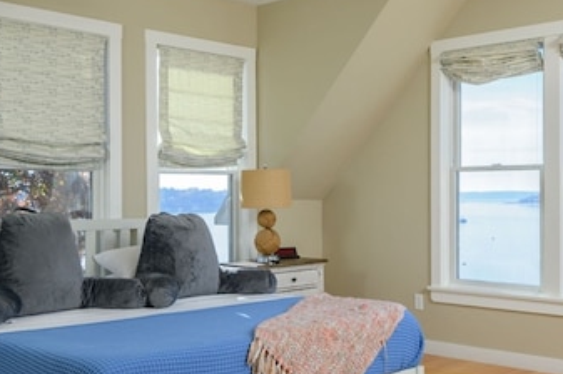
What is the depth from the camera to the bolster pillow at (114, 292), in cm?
397.5
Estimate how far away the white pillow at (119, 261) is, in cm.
450.4
